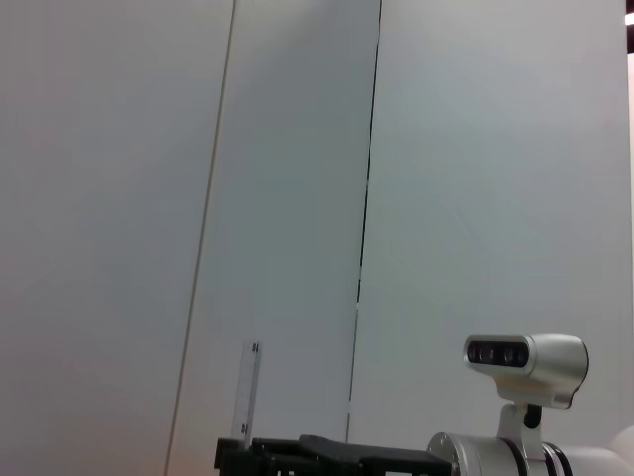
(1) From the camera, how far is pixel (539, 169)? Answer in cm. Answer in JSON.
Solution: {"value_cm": 92.4}
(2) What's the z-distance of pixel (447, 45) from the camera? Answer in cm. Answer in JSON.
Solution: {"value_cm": 104.0}
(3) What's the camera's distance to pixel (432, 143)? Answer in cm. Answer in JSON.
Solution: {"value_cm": 100.9}
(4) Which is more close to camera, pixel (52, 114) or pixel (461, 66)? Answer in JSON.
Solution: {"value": "pixel (52, 114)"}
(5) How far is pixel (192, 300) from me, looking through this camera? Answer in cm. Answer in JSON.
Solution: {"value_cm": 64.5}
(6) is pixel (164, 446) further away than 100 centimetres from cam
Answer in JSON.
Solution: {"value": false}
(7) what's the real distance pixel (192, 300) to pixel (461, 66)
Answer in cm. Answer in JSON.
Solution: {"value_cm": 64.1}
